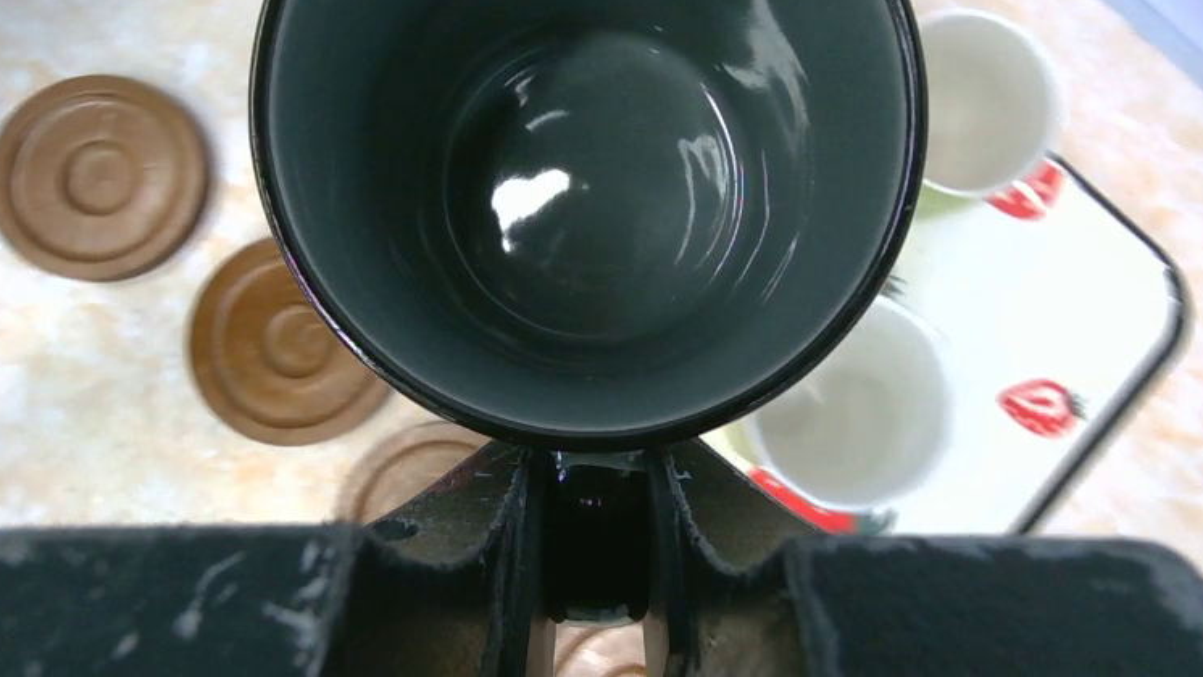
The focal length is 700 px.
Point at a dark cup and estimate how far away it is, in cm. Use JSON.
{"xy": [589, 95], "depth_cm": 14.9}
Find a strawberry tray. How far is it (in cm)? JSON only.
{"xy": [1036, 278], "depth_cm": 38.7}
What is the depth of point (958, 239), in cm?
38.8
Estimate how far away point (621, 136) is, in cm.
15.3
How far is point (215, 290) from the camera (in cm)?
35.8
